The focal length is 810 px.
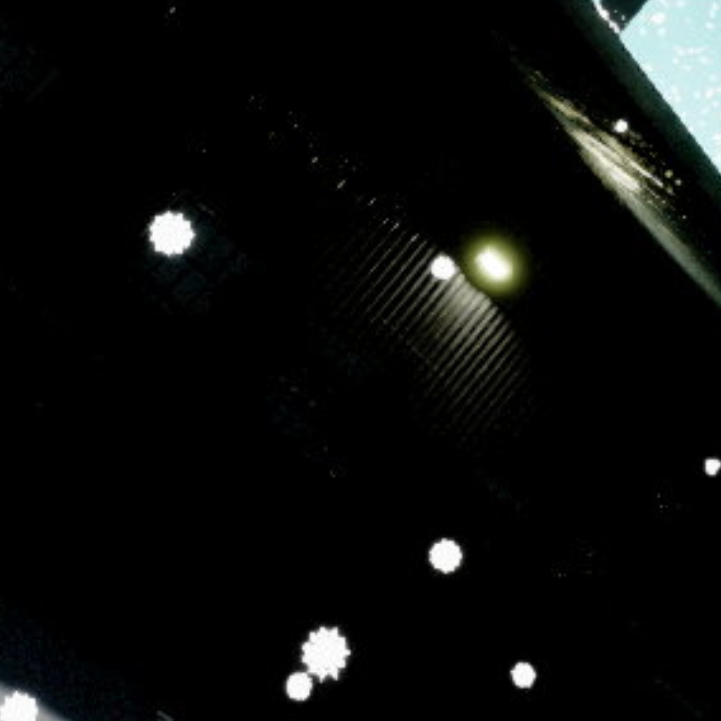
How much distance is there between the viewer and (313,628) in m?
6.21

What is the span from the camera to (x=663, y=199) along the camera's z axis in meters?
7.48

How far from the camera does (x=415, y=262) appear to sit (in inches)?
465

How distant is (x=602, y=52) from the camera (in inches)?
211

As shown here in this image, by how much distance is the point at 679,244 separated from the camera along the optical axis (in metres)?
9.51

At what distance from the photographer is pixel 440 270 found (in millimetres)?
4557

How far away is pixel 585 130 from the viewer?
8.84 m

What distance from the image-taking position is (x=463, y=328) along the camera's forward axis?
12.3 metres
